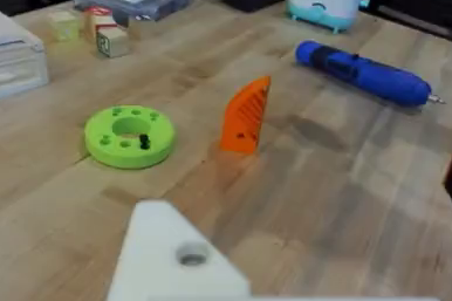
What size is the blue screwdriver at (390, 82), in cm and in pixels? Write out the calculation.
True size ≈ 23.0 cm
Opposite edges: (297, 47), (442, 102)
Size in pixels = sqrt((442 - 297)^2 + (102 - 47)^2) = 155 px
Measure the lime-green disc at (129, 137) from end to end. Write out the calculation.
True size ≈ 8.4 cm
Opposite edges: (86, 137), (173, 137)
Size in pixels = 173 - 86 = 87 px
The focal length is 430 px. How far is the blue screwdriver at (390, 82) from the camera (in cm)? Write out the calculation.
Distance = focal length * true size / size in pixels = 430 * 23.0 / 155 = 63.8 cm
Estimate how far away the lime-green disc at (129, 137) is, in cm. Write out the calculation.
Distance = focal length * true size / size in pixels = 430 * 8.4 / 87 = 41.5 cm
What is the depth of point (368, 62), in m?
0.607
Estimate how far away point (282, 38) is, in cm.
74.5
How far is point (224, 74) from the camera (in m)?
0.602
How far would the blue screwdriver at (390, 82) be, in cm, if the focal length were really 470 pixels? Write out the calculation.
Distance = focal length * true size / size in pixels = 470 * 23.0 / 155 = 69.7 cm
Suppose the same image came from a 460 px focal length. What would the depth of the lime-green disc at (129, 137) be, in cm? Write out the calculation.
Distance = focal length * true size / size in pixels = 460 * 8.4 / 87 = 44.4 cm
